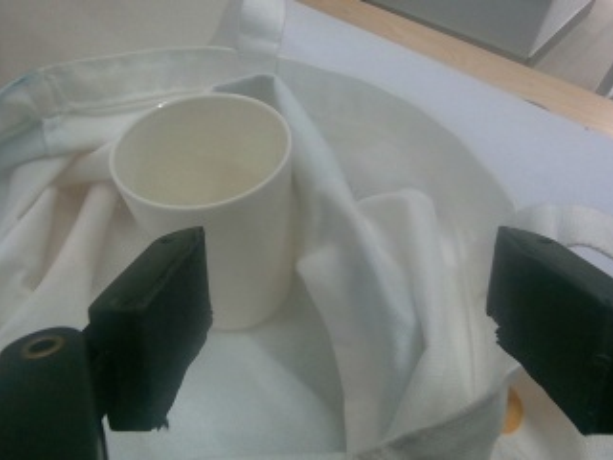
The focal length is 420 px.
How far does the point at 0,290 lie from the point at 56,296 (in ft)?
0.073

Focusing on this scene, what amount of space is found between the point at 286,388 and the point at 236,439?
31 mm

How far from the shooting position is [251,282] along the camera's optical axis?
7.33 inches

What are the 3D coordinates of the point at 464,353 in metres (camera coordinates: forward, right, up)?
(0.134, 0.051, -0.040)

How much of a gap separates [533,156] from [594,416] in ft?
0.970

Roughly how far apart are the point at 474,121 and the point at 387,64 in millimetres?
108

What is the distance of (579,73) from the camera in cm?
161.7

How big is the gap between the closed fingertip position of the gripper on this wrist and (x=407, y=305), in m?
0.045

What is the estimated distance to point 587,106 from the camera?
0.403 metres

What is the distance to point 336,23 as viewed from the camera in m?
0.455

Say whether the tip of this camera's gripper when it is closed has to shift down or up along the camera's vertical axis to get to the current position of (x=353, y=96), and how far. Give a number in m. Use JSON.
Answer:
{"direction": "up", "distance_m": 0.075}

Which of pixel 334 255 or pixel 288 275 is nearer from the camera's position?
pixel 334 255

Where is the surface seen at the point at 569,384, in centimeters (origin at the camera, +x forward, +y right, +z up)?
(7.3, 4.7, -2.7)

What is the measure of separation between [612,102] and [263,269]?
16.49 inches

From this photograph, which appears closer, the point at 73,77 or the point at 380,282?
the point at 380,282

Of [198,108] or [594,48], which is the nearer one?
[198,108]

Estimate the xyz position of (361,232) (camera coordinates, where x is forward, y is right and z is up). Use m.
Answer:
(0.158, 0.021, -0.001)

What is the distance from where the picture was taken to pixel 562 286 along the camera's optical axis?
7.4 cm

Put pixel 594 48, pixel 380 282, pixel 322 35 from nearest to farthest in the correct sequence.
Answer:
pixel 380 282 → pixel 322 35 → pixel 594 48

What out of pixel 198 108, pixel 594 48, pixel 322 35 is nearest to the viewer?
pixel 198 108

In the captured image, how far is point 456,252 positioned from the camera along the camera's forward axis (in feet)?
0.543

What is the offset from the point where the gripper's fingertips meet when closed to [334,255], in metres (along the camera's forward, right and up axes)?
(0.054, 0.001, -0.004)

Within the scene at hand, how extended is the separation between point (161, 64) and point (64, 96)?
52 millimetres

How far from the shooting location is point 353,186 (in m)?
0.239

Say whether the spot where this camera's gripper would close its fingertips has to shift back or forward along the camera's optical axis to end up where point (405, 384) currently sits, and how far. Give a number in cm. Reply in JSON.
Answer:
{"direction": "forward", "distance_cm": 2.2}

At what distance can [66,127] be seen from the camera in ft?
0.709

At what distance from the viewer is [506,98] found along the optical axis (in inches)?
14.61
